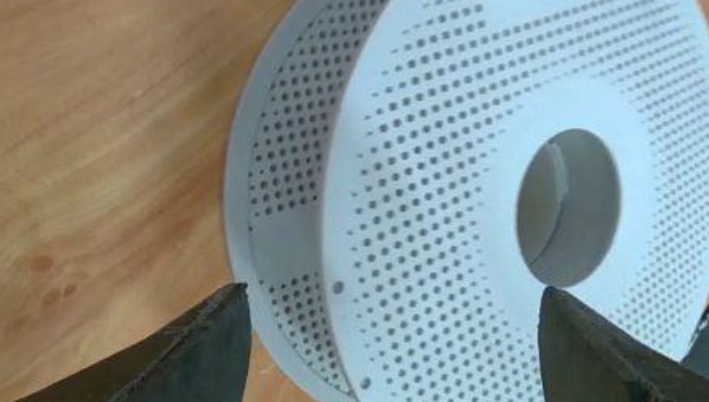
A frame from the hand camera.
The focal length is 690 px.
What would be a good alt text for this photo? A pale, perforated spool seen close up against a brown wood-grain surface, with dark gripper fingers at the bottom.
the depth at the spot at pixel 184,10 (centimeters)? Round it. 22 centimeters
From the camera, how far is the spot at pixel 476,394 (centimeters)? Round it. 22 centimeters
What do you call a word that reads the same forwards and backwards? A palindrome
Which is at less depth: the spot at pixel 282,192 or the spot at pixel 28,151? the spot at pixel 28,151
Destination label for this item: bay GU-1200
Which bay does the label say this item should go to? GU-1200
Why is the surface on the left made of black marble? It isn't black marble; it's a brown surface with a wood grain look.
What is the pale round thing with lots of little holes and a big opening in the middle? An empty spool or reel
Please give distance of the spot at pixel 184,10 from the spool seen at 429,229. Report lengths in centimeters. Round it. 10 centimeters
